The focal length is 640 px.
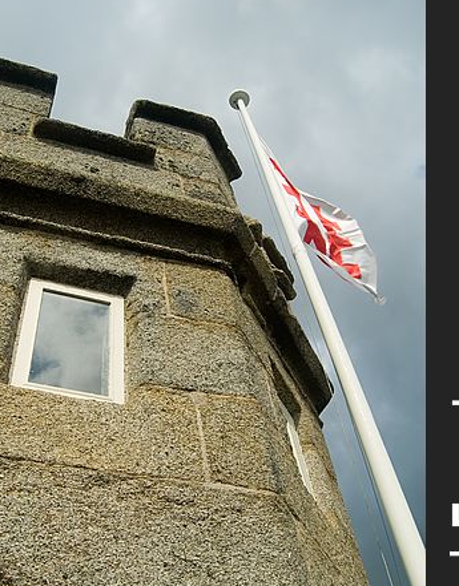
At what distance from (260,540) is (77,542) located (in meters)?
0.65

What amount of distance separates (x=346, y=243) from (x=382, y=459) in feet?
8.20

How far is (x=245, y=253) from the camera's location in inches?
153

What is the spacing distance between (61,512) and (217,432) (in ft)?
2.47

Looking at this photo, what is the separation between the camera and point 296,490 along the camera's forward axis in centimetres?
276

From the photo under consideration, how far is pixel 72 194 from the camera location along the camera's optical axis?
357 centimetres

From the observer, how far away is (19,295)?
299cm

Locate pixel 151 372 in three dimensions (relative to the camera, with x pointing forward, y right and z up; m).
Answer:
(2.81, -0.35, -0.35)

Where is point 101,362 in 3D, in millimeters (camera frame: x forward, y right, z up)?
(2902, -584, -317)

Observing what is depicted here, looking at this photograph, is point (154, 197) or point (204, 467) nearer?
point (204, 467)

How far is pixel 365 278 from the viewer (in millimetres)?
5089

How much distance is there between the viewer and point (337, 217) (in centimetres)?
564

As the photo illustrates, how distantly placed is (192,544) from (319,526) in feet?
3.13

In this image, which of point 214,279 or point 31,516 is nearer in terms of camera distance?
point 31,516

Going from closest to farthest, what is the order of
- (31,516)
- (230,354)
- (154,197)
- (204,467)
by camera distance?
(31,516), (204,467), (230,354), (154,197)

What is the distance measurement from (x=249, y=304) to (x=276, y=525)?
5.67 ft

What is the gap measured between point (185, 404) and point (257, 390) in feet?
1.37

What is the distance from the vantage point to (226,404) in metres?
2.80

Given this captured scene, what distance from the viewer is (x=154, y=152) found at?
4712 mm

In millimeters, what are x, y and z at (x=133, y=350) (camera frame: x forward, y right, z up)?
(2941, -443, -265)

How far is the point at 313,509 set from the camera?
9.75ft

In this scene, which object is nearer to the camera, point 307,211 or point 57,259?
point 57,259

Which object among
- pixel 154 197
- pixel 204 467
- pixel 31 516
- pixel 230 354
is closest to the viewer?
pixel 31 516
